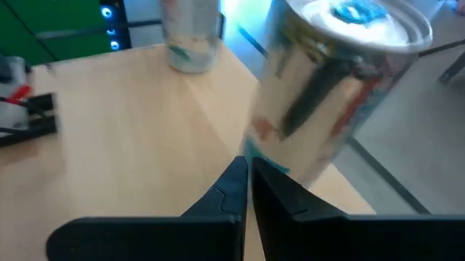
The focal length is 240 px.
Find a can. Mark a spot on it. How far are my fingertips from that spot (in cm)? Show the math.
Where the fingertips would meet: pixel (254, 168), depth: about 10.9 cm
Can: pixel (189, 15), depth: about 20.8 cm
Forward = object depth - fingertip depth = 20.8 - 10.9 = 9.9 cm
Right of the fingertips: about -4.7 cm
Down from the fingertips: about -11.8 cm
Total distance = sqrt(forward^2 + right^2 + down^2) = sqrt(9.9^2 + (-4.7)^2 + (-11.8)^2) = 16.1 cm
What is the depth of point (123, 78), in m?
0.243
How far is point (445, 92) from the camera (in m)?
2.001
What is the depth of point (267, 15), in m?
2.618
